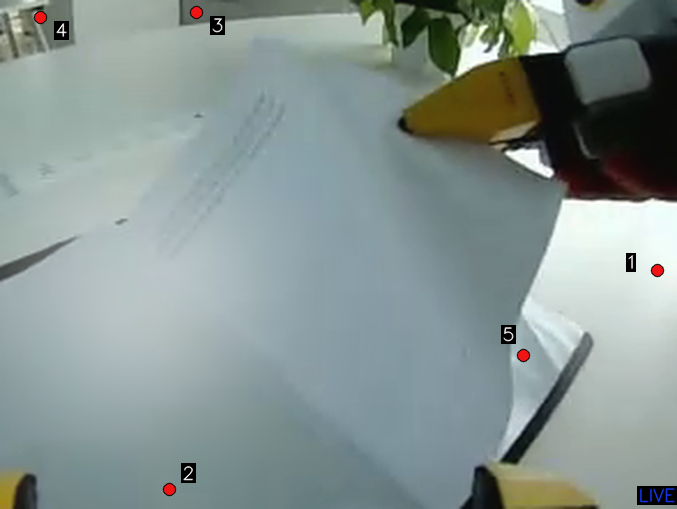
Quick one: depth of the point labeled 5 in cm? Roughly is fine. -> 28
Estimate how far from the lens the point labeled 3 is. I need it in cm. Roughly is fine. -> 327
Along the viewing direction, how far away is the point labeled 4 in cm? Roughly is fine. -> 233
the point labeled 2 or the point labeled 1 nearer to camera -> point labeled 2
